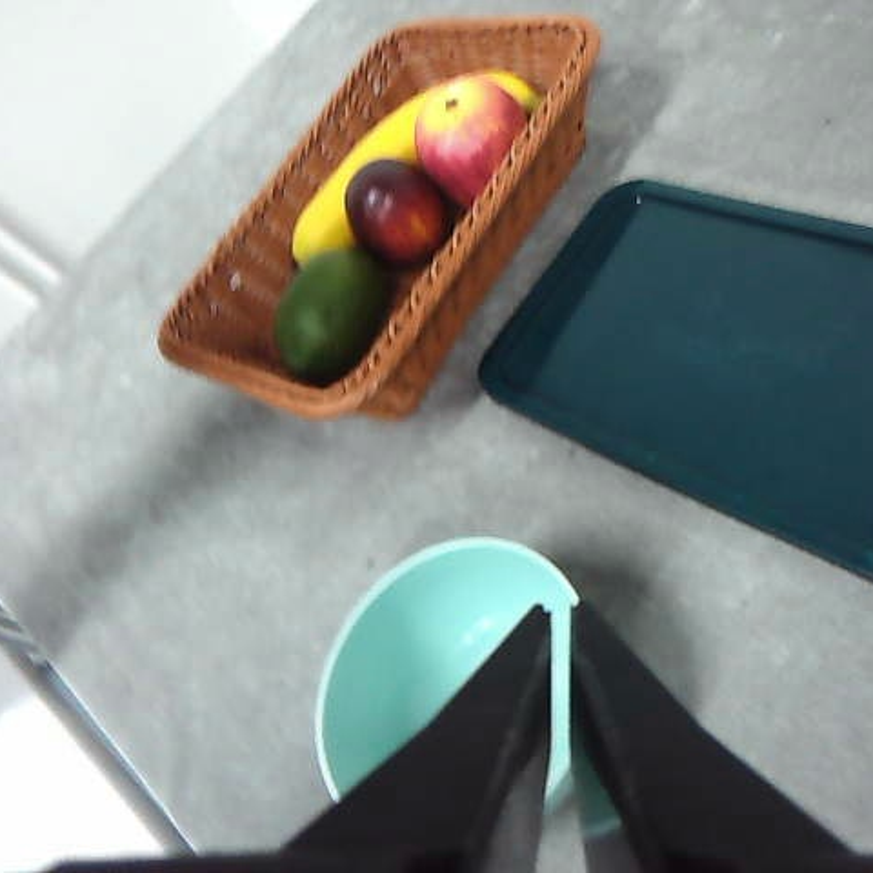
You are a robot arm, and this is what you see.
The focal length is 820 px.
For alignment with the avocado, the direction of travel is left.
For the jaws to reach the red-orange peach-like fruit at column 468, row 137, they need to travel 5.0 cm left, 6.1 cm up and 39.3 cm forward.
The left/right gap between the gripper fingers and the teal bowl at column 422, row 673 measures 6.0 cm left.
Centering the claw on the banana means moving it 14.4 cm left and 1.4 cm up.
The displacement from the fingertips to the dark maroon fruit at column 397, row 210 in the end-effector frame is 9.3 cm left, 2.1 cm up and 39.0 cm forward.
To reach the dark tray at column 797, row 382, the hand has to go right.
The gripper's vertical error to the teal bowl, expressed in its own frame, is 15.9 cm down.
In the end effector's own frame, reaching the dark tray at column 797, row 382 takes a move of 11.2 cm right, 4.4 cm down and 26.1 cm forward.
